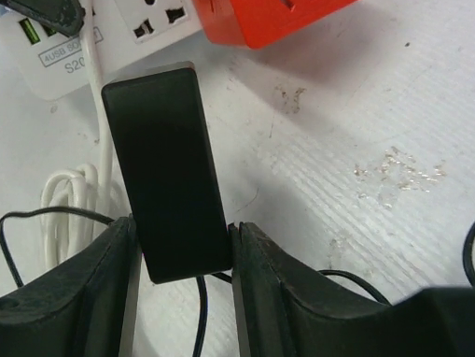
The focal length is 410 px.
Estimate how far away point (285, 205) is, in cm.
20.6
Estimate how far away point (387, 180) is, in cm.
18.7
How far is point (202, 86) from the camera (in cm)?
25.5
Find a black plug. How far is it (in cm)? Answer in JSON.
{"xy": [167, 168], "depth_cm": 12.8}
